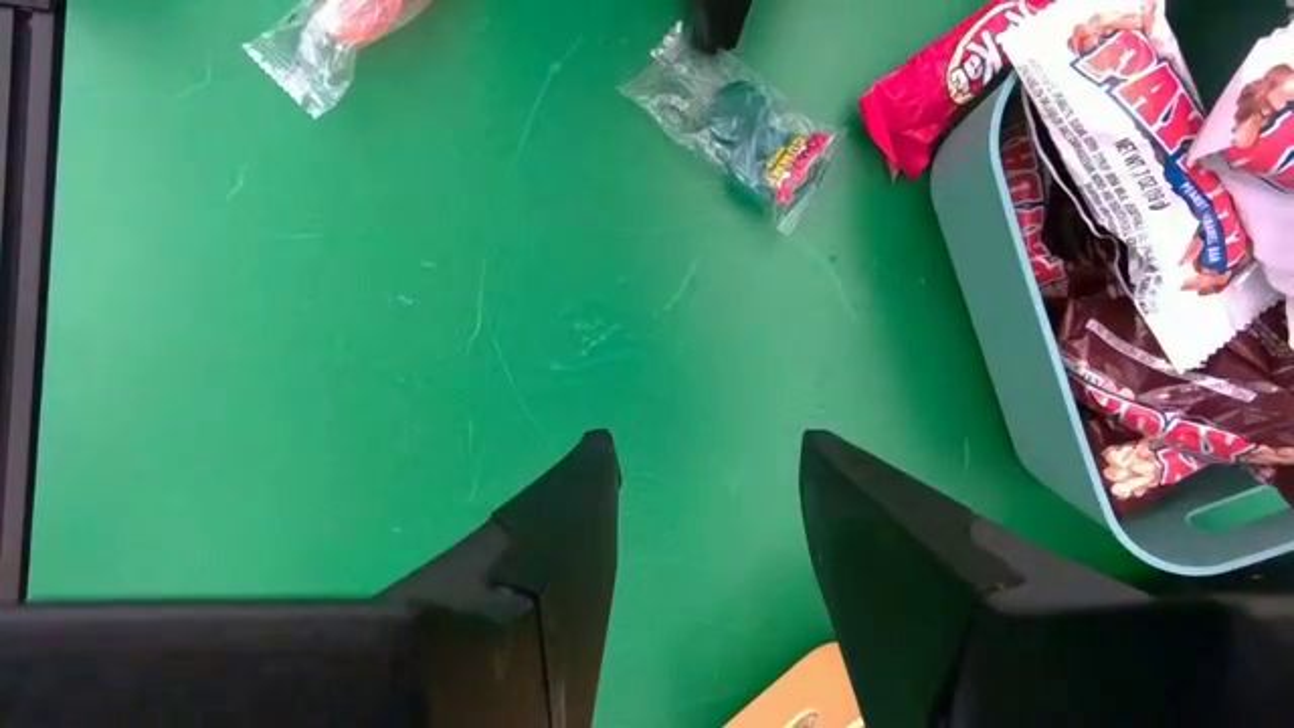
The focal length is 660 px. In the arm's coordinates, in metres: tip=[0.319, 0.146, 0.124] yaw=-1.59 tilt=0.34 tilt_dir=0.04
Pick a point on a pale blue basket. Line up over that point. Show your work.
Pale blue basket: at (1193, 536)
Going straight down, the gripper lands at: (681, 406)
Error right in the picture: about 0.150 m
Error up in the picture: about -0.035 m
Picture right, in the arm's axes = (cos(yaw), sin(yaw)) = (cos(-1.59), sin(-1.59)) = (-0.019, -1.000)
Picture up, in the arm's axes = (-sin(yaw), cos(yaw)) = (1.000, -0.019)
Move = error right * picture right + error up * picture up = 0.150 * (-0.019, -1.000) + (-0.035) * (1.000, -0.019) = (-0.038, -0.149) m
New position = tip + move = (0.319, 0.146) + (-0.038, -0.149) = (0.281, -0.003) m
Length of the move = sqrt((-0.038)^2 + (-0.149)^2) = 0.154 m
Lined up already (within 0.02 m)? 0.154 >= 0.02, so no
